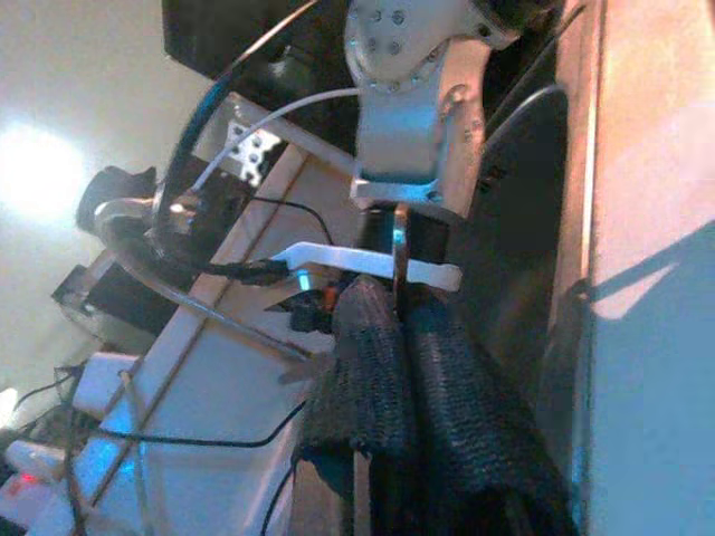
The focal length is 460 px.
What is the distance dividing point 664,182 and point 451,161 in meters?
0.094

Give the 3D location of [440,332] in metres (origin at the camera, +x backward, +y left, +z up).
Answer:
(-0.072, -0.012, -0.010)

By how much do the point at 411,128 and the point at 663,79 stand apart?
0.144 metres

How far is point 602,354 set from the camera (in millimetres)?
186

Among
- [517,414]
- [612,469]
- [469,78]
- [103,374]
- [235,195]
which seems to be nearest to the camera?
[517,414]

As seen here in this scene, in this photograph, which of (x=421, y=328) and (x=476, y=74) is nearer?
(x=421, y=328)

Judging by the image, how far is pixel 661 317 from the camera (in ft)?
0.555

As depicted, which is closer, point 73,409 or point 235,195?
point 73,409

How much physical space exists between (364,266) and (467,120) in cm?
8.9

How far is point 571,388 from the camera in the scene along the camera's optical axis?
0.631 ft

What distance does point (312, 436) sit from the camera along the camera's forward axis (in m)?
0.062

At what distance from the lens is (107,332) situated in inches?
29.64

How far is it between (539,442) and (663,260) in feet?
0.517

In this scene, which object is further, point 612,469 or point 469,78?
point 469,78

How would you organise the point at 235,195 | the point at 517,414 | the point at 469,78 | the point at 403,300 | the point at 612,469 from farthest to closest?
the point at 235,195, the point at 469,78, the point at 612,469, the point at 403,300, the point at 517,414

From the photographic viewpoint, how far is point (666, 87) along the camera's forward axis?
0.779 ft

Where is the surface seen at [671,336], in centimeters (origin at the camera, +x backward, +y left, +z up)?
(-16.2, -11.0, -2.3)

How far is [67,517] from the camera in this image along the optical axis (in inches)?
18.87

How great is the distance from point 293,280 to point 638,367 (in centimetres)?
16.2

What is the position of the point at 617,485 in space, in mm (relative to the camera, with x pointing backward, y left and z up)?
(-152, -85, -72)

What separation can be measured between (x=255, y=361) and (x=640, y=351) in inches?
20.27

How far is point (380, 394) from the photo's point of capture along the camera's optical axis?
0.063 m

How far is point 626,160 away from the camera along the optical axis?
0.777 ft
